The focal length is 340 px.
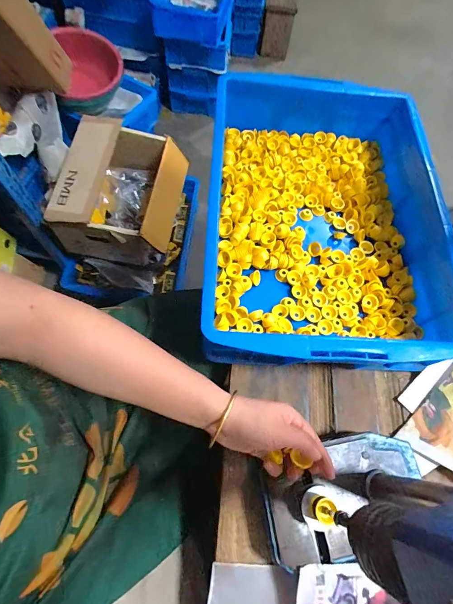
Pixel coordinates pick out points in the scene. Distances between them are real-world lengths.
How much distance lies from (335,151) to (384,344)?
41.9 cm

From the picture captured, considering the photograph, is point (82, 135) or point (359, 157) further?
point (82, 135)

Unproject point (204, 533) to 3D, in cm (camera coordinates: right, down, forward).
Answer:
(-3.0, 33.1, 49.5)

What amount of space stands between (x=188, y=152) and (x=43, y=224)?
0.645m

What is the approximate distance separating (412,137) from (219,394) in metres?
0.543

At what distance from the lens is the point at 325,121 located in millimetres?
635

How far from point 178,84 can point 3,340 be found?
133.1cm

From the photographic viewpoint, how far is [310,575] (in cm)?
36.8

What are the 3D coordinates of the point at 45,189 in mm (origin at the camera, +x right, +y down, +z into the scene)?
(-488, -305, 920)

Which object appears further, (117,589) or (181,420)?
(117,589)

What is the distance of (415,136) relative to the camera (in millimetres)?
559

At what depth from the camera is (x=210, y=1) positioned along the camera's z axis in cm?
124.5

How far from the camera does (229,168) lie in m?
0.610

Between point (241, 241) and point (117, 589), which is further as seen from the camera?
point (241, 241)

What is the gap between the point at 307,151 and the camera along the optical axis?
2.101 ft

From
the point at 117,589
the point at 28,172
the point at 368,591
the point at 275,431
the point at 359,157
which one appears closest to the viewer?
the point at 275,431

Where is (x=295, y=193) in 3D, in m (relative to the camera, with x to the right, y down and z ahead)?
(0.124, -0.196, 0.599)

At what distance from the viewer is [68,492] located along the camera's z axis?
1.171ft

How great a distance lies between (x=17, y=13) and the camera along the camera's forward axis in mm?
596

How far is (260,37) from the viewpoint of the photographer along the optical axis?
4.917ft

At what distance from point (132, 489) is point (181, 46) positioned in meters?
1.340

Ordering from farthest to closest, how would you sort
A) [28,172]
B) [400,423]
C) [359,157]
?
[28,172] → [359,157] → [400,423]

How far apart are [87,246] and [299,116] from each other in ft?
1.987
